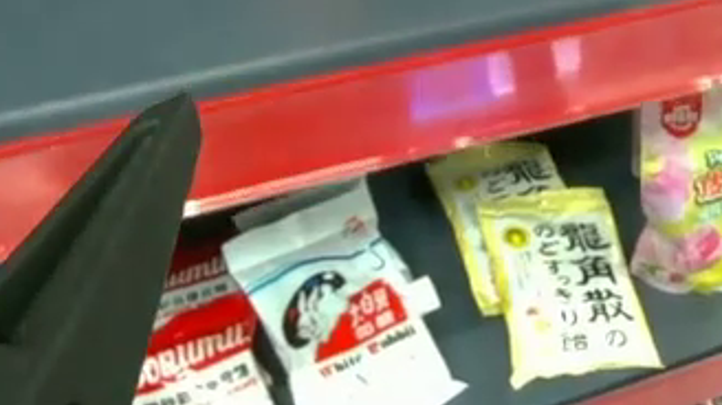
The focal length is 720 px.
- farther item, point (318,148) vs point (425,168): point (425,168)
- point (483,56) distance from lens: 27.0cm
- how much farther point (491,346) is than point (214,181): 36.2cm
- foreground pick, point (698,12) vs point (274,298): point (698,12)
